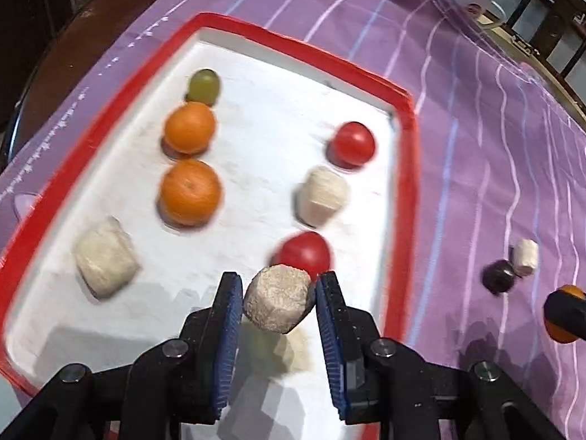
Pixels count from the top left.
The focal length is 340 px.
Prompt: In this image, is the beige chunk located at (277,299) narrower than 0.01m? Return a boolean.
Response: false

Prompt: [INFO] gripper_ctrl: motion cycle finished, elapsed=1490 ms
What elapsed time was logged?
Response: The logged elapsed time was 1490 ms.

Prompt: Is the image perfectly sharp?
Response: No, it looks somewhat soft and blurry.

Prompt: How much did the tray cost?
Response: I can't tell the tray's price from a photo.

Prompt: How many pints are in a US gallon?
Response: There are 8 US pints in a US gallon.

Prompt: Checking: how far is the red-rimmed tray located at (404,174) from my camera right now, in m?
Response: 0.243

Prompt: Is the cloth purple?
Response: Yes, it is.

